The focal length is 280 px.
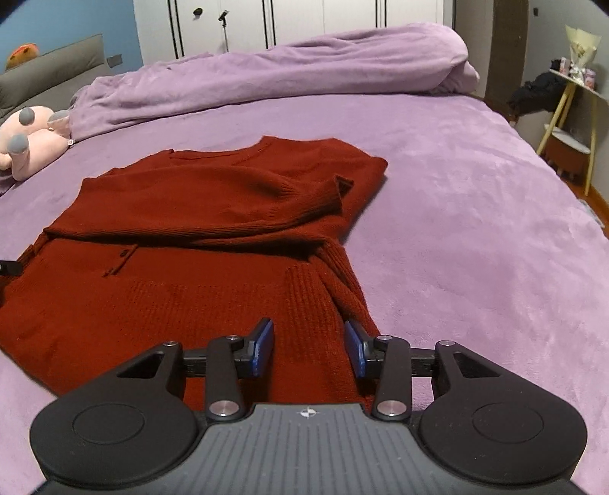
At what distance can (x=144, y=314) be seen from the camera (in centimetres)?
16.3

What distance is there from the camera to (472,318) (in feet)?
0.546

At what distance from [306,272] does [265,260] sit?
1.66 inches

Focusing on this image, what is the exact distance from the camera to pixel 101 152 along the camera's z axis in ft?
1.815

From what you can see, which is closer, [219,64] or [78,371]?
[78,371]

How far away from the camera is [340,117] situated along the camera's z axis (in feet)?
1.583

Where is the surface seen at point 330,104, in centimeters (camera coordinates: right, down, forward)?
(4.9, -33.5, 55.2)

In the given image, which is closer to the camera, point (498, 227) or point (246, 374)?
point (246, 374)

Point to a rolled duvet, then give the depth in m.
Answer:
(266, 72), 0.623 m

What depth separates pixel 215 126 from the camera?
52.3 cm

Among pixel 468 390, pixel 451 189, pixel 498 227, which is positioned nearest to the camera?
pixel 468 390

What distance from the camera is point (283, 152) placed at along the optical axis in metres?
0.358

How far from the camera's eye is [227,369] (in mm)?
74

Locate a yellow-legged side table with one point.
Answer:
(553, 120)

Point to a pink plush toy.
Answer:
[27, 133]

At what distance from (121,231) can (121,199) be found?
88 millimetres

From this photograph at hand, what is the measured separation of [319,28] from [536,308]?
7.120 feet

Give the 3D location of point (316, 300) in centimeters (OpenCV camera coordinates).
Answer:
(0.5, 2.4, 15.9)

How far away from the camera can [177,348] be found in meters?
0.083

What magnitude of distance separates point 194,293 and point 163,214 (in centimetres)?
13.8
